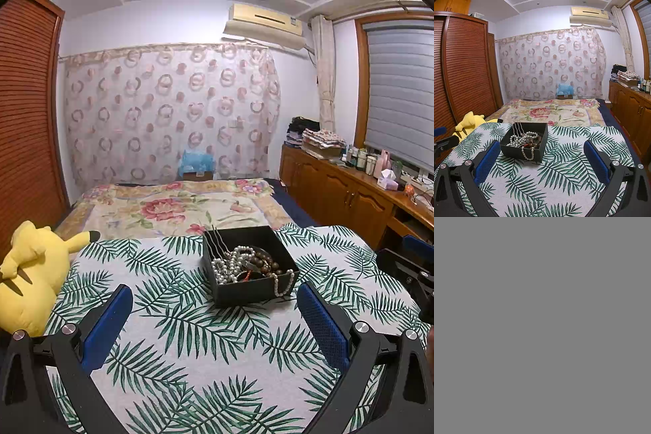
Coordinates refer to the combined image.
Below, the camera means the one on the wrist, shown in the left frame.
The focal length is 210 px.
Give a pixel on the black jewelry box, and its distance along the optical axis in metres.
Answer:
(250, 264), 0.338 metres

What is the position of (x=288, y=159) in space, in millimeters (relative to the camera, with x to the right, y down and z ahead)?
(799, -650, 2146)

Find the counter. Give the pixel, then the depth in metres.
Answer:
[199,350], 0.224 metres

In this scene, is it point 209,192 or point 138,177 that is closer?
point 209,192

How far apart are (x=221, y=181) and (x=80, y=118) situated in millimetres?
1626

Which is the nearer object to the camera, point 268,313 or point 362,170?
point 268,313

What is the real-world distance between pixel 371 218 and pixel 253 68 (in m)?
1.82

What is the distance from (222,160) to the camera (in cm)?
216.9

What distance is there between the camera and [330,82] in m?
1.58

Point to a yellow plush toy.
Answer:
(28, 270)

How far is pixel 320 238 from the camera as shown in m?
0.45

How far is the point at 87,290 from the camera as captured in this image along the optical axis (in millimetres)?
289

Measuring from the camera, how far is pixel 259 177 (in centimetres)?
227.2

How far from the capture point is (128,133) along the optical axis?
5.976ft

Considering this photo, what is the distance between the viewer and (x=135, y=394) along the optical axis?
15.9cm

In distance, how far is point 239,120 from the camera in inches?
78.69

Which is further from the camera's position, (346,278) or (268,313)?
(346,278)

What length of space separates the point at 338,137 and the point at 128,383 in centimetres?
216.4

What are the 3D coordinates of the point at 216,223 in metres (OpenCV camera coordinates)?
(-0.003, 0.037, 1.048)

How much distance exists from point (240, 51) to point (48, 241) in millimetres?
2277
